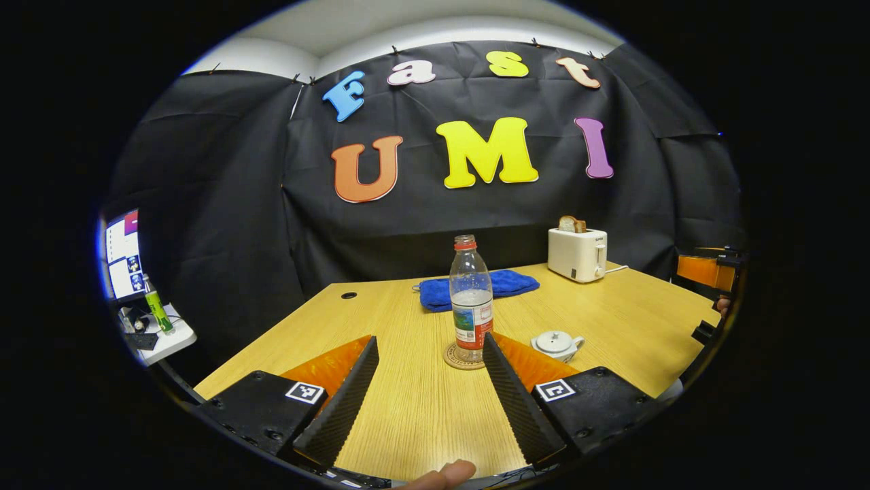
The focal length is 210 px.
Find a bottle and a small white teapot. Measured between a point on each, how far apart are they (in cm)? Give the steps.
Bottle: at (470, 274), depth ≈ 27.2 cm
Small white teapot: at (554, 342), depth ≈ 21.6 cm
Offset across the image ≈ 14.3 cm
Depth offset = 27.2 - 21.6 = 5.6 cm
Straight-line distance = √(offset across the image² + depth offset²) = √(14.3² + 5.6²) = 15.4 cm
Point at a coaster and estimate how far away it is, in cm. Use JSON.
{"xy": [451, 359], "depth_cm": 29.6}
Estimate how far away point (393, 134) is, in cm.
69.5
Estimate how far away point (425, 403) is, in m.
0.205
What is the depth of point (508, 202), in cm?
69.9
